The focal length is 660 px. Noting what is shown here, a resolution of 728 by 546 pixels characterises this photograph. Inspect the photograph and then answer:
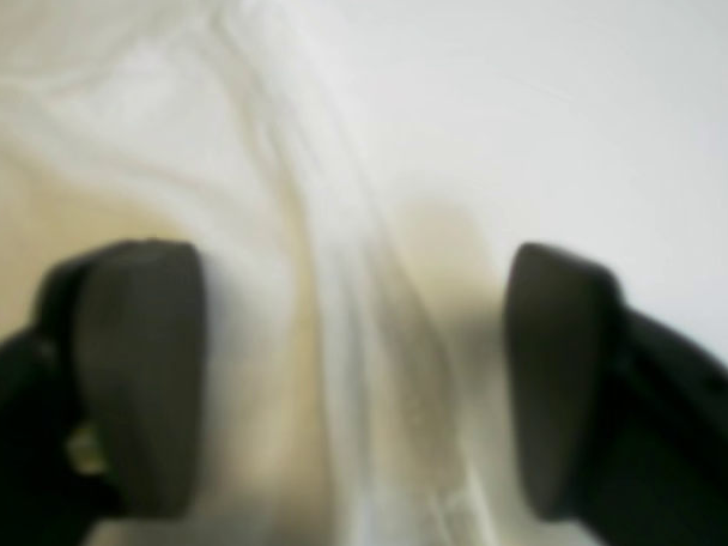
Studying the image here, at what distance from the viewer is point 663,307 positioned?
109mm

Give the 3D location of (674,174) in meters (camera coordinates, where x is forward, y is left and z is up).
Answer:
(0.114, -0.053, 0.017)

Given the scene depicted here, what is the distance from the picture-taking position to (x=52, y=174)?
11.1cm

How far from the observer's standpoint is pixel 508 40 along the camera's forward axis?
0.12 meters

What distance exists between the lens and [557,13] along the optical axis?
12.4 centimetres

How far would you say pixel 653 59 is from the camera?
0.392 ft

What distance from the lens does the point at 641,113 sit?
0.12 m

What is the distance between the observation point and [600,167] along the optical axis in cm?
11.6

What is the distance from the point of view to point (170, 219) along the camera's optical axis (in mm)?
107

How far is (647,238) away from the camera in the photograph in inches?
4.42

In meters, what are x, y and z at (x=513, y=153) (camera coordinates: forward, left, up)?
(0.119, -0.026, 0.021)
